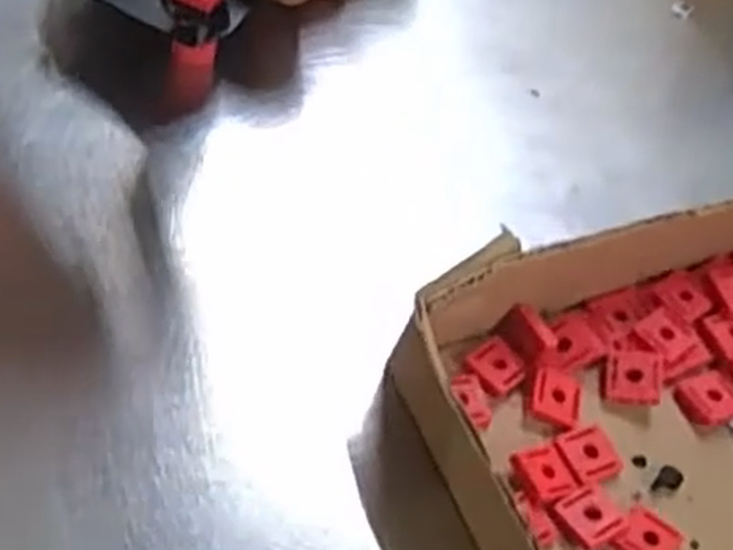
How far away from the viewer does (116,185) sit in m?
0.286

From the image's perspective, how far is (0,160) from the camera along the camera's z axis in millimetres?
281

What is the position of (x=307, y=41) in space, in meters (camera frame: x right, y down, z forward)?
(-0.020, -0.075, 0.331)

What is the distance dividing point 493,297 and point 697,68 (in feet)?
0.483

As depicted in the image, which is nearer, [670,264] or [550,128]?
[670,264]

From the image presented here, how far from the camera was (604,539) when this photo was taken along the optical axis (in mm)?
244

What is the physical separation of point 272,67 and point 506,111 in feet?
0.249

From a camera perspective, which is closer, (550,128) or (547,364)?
(547,364)

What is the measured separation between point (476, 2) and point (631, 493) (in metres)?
0.180

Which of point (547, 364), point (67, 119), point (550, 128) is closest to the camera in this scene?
point (547, 364)

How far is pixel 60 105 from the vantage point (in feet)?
0.965

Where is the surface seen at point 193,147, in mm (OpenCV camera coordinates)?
(-52, -38, 300)

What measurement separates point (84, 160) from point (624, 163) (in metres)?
0.172

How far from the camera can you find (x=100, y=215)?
28.1 centimetres

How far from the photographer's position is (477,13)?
1.172 feet

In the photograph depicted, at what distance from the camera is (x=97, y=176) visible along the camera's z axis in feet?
0.938

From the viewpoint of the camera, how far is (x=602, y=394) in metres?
0.271

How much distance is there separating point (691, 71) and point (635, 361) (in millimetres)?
132

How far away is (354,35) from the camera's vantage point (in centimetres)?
33.9

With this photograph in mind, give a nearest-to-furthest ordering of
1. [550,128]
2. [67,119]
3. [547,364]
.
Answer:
[547,364] → [67,119] → [550,128]

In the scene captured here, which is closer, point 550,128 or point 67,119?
point 67,119

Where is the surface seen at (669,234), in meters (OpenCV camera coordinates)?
(0.076, -0.010, 0.279)

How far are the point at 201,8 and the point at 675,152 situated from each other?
15.9cm
